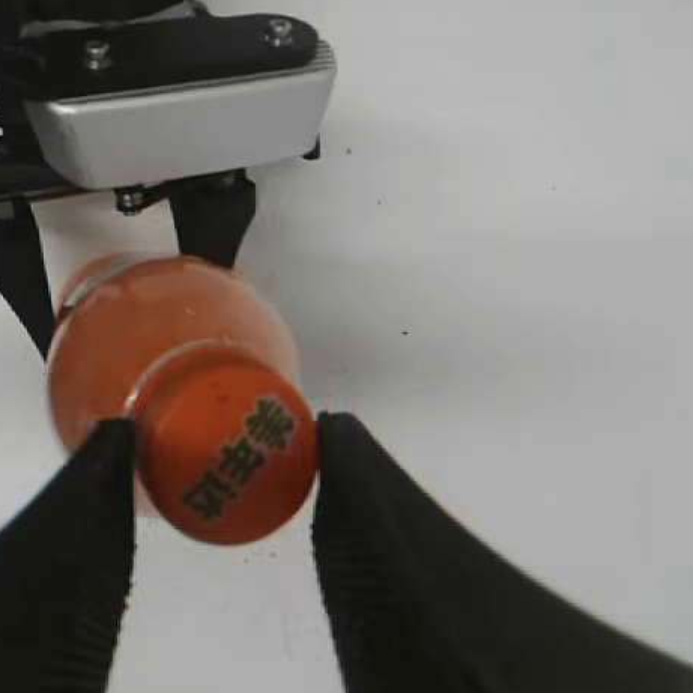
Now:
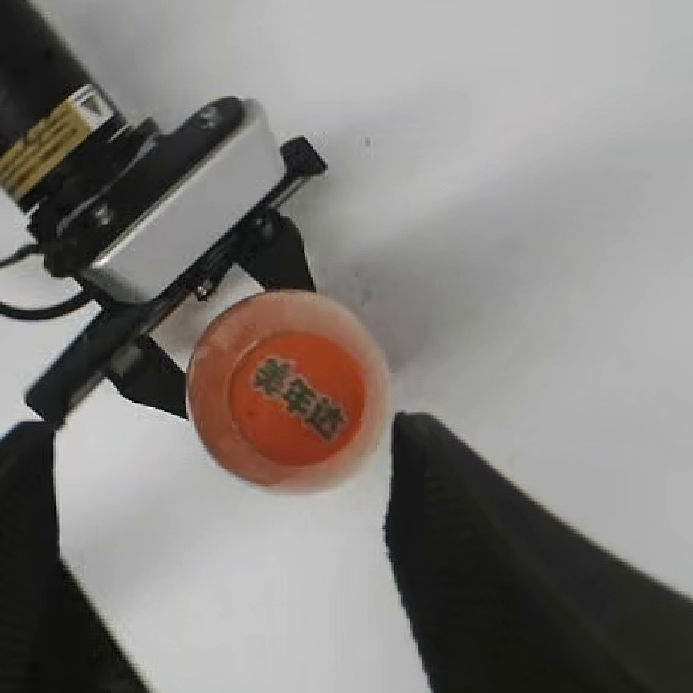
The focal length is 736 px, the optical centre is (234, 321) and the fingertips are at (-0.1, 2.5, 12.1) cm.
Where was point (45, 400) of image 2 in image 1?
out of view
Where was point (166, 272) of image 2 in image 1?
[125, 174]
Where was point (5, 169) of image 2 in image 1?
out of view
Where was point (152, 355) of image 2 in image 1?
[24, 228]
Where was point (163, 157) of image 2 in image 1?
[201, 41]
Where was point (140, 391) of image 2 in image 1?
out of view
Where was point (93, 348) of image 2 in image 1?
out of view
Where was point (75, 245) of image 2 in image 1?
[42, 67]
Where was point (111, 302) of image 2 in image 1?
[27, 150]
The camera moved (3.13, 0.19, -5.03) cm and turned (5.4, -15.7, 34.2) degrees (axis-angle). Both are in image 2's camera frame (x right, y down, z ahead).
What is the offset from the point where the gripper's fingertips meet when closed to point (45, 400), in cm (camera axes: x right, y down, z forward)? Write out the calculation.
Same point in image 1: out of view, so can't triangulate
Depth by eye ≈ 31.1 cm
Right of the camera = (x − centre x) × depth / focal length = (45 − 234) × 31.1 / 736 = -8.0 cm
Down from the camera = (y − centre y) × depth / focal length = (400 − 321) × 31.1 / 736 = 3.3 cm
Offset = (right, down, depth) − fingertips = (-8.0, 3.3, 31.1) − (-0.1, 2.5, 12.1) = (-7.9, 0.8, 19.0) cm
Between the fingers? no
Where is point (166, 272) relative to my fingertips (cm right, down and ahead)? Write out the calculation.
Same point in image 1: (125, 174)
Lens distortion: small
With the camera's turn undone = (125, 174) rotated by (-5.4, 15.7, -34.2) degrees = (274, 269)
Parallax in x = 274 − 166 = 108 px
Pixels from centre = 274 − 234 = 40 px
Depth = (focal length × move right − pixels from centre × move ahead) / parallax = (736 × 3.13 − 40 × (-5.03)) / 108 = (2303.68 − (-201.2)) / 108 = 2504.88 / 108 = 23.2 cm
Right of the camera = (x − centre x) × depth / focal length = (166 − 234) × 23.2 / 736 = -2.1 cm
Down from the camera = (y − centre y) × depth / focal length = (272 − 321) × 23.2 / 736 = -1.5 cm
Offset = (right, down, depth) − fingertips = (-2.1, -1.5, 23.2) − (-0.1, 2.5, 12.1) = (-2.0, -4.0, 11.1) cm
Between the fingers? no
